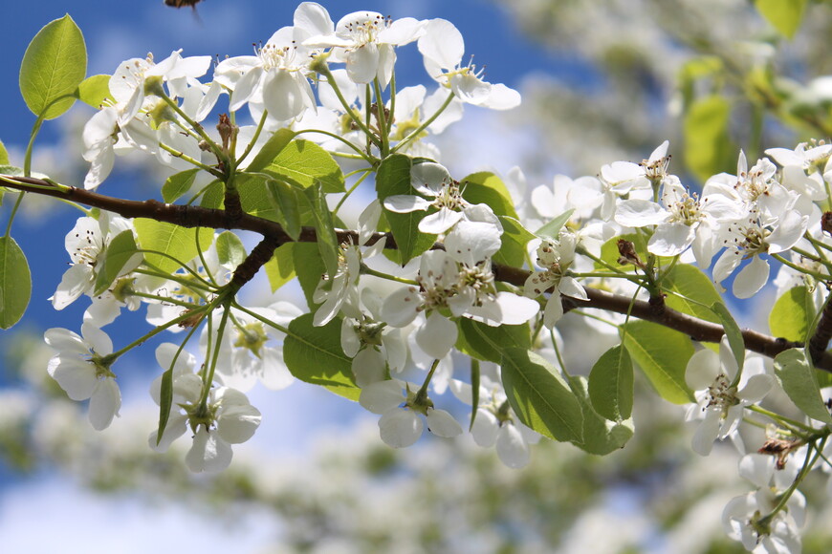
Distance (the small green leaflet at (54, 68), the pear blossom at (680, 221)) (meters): 0.193
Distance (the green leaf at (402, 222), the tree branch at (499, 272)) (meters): 0.037
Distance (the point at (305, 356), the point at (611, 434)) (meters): 0.095
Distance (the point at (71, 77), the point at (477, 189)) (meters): 0.128
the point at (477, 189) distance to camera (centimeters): 36.3
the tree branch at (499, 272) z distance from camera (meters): 0.356
